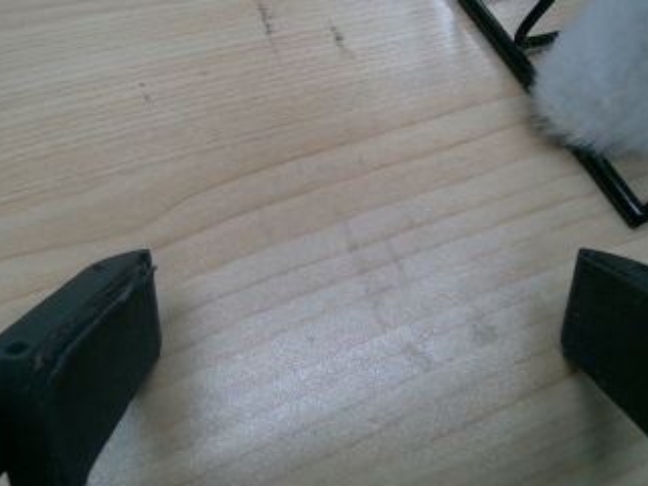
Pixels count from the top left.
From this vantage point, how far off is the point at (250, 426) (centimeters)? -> 9.6 cm
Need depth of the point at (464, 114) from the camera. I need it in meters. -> 0.133 m
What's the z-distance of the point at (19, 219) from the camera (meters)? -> 0.117 m
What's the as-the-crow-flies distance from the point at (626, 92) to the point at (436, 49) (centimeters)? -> 6.0 cm
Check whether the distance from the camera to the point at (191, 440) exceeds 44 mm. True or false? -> true
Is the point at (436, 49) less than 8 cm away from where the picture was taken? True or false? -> false
